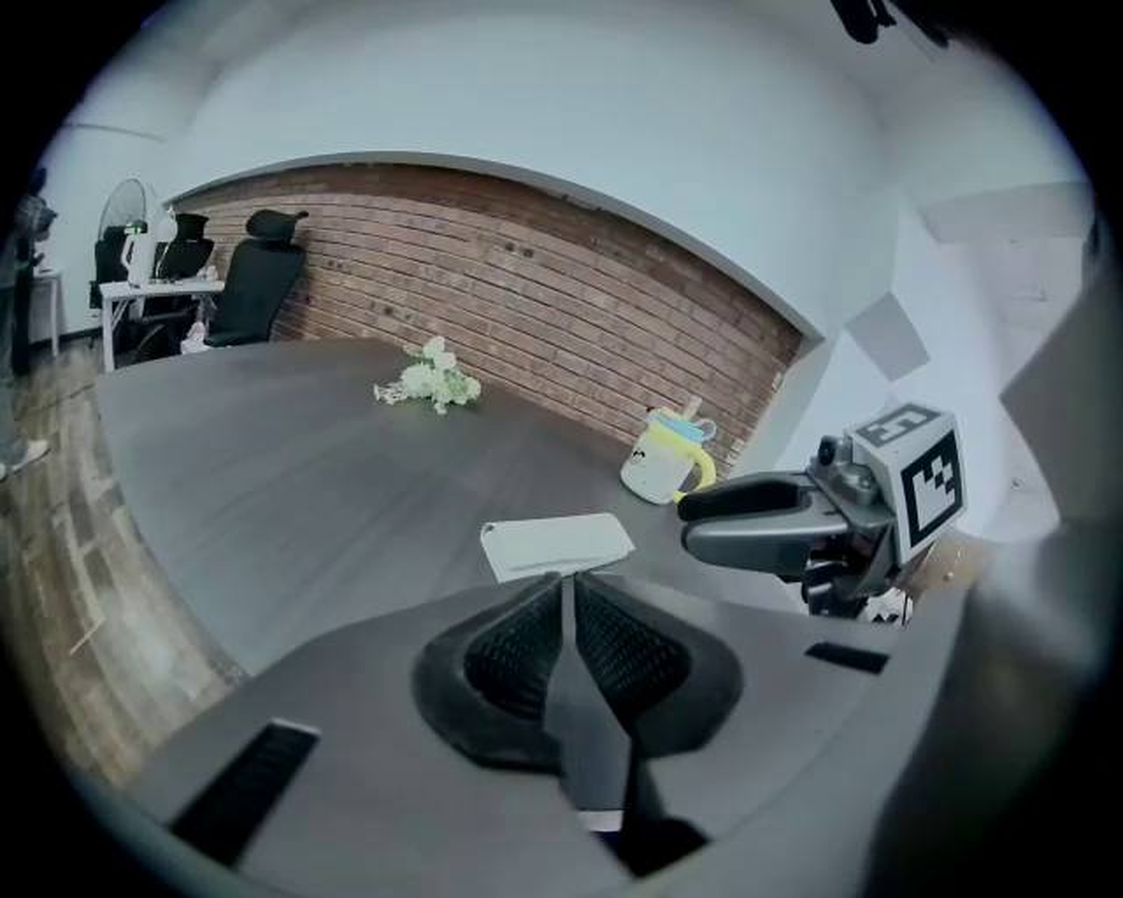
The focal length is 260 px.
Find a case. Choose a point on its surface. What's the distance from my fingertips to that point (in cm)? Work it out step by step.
Where the fingertips would meet: at (581, 569), depth ≈ 11.0 cm
Case: at (558, 544), depth ≈ 24.1 cm
Forward = object depth − fingertip depth = 24.1 − 11.0 = 13.1 cm
Right of the fingertips ≈ -1.2 cm
Down from the fingertips ≈ 3.8 cm
Straight-line distance = √(forward² + right² + down²) = √(13.1² + (-1.2)² + 3.8²) = 13.7 cm
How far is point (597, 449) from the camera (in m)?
0.641
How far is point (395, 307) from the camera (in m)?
0.838
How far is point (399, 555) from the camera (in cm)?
18.7
